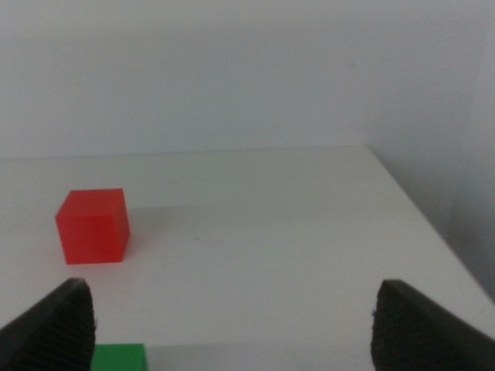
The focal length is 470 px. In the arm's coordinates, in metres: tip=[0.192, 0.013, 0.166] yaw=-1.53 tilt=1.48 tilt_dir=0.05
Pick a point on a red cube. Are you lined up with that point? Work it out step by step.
Red cube: pixel (92, 224)
Going straight down, the gripper lands: below the image
Gap right in the image ≈ -0.116 m
Gap up in the image ≈ 0.262 m
Image right, in the arm's axes = (cos(yaw), sin(yaw)) = (cos(-1.53), sin(-1.53)) = (0.041, -0.999)
Image up, in the arm's axes = (-sin(yaw), cos(yaw)) = (0.999, 0.041)
Move = gap right * image right + gap up * image up = -0.116 * (0.041, -0.999) + 0.262 * (0.999, 0.041) = (0.257, 0.127) m
Goal = tip + move = (0.192, 0.013) + (0.257, 0.127) = (0.449, 0.140) m
Length of the move = sqrt(0.257^2 + 0.127^2) = 0.287 m
Lined up (within 0.02 m)? 0.287 >= 0.02, so no
